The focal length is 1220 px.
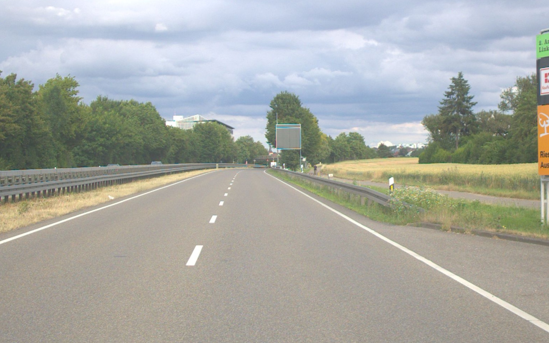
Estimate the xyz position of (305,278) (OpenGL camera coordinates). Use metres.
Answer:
(0.41, -1.40, -15.98)

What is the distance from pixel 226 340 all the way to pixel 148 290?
13.2ft

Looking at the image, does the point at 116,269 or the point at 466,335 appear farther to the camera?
the point at 116,269

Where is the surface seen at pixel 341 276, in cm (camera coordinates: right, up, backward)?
(90, -139, -1626)

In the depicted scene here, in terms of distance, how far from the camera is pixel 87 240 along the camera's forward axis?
74.7 feet

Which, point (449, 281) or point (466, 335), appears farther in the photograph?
point (449, 281)

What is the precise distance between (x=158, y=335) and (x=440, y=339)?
249cm

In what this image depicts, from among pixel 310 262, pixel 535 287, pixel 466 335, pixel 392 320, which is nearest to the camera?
pixel 466 335

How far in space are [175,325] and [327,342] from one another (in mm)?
1693

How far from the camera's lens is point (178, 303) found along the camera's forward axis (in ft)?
42.6

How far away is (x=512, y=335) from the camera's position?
35.6ft

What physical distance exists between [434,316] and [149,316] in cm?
283

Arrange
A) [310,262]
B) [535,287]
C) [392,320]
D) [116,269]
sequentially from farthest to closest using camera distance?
[310,262] > [116,269] > [535,287] > [392,320]

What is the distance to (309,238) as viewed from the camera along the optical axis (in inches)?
943

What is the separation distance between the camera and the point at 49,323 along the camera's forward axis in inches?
451

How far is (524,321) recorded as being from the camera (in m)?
11.8

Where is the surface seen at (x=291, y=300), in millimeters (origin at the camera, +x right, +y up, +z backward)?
(182, -1415, -13470)

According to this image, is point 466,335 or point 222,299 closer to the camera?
point 466,335

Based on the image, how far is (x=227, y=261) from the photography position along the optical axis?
61.0 ft

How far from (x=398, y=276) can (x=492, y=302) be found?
10.1 feet

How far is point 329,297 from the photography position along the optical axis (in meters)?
13.7

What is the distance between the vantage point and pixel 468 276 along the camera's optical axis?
1617 cm

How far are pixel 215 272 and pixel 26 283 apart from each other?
287 centimetres
